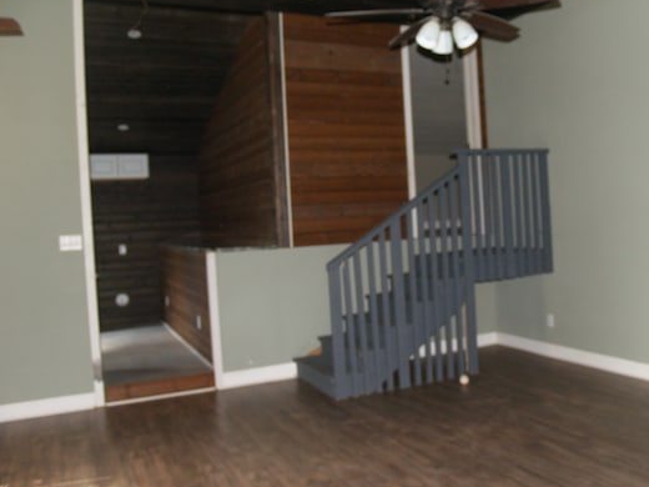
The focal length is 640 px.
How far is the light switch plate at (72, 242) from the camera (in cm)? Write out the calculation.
Opposite edges: (58, 242), (82, 242)
Real span ≈ 19.4 cm
Apparent span = 82 − 58 = 24 px
Depth = focal length × real span ÷ apparent span = 640 × 19.4 ÷ 24 = 517.3 cm
